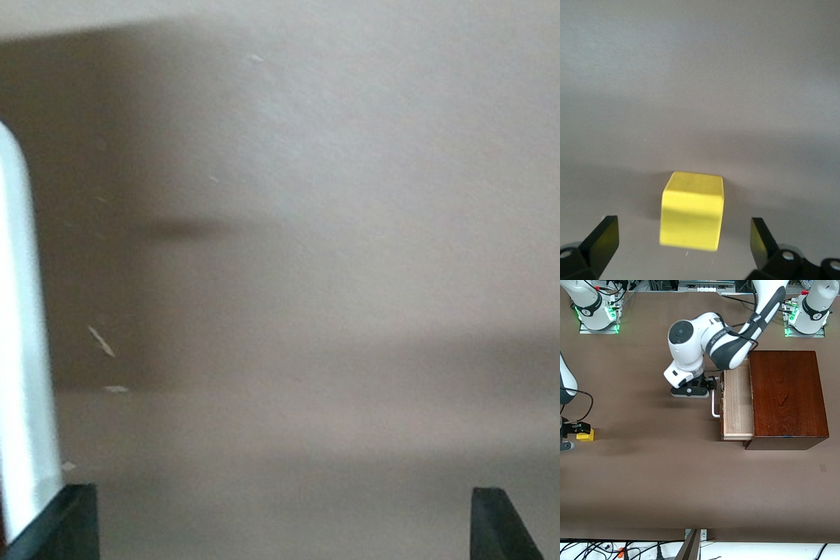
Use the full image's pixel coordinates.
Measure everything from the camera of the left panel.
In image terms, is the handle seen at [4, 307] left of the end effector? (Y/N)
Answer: Y
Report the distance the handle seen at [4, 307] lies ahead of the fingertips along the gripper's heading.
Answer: 8 millimeters
